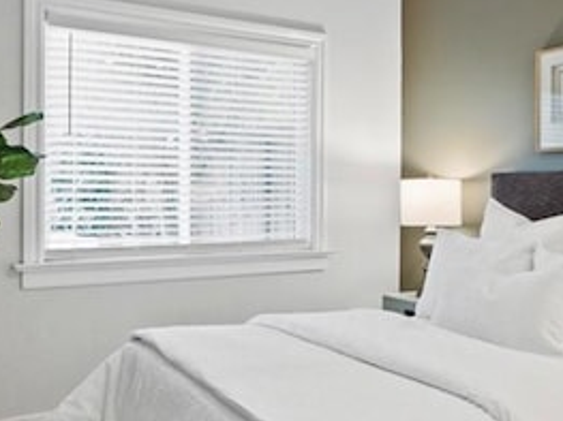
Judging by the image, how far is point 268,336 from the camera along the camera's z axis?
2.63 m

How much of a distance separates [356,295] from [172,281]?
1355 mm

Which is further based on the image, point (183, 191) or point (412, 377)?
point (183, 191)

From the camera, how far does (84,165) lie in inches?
140

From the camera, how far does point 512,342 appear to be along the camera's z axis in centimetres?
255

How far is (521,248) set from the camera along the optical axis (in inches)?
113

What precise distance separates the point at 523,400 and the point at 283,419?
67 centimetres

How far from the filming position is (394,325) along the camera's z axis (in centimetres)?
279

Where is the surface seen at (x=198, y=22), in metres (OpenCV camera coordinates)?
(-0.48, -1.08, 3.80)

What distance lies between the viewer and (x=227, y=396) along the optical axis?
193cm

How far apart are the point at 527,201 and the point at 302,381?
2113mm

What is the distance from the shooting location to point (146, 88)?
12.2 feet

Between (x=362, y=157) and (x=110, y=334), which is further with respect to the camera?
(x=362, y=157)

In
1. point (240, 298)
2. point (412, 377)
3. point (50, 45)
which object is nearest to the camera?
point (412, 377)

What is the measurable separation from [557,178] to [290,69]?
176cm

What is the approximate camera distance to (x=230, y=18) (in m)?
3.93

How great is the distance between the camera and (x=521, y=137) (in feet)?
12.6

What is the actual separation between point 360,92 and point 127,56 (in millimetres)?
1625

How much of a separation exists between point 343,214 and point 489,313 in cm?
190

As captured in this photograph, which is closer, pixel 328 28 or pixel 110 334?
pixel 110 334

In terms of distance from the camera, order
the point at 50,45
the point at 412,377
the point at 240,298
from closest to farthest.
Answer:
1. the point at 412,377
2. the point at 50,45
3. the point at 240,298

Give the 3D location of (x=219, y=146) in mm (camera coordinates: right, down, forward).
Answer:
(-373, -391, 4015)

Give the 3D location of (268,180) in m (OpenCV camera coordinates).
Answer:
(-0.08, -0.19, 4.21)
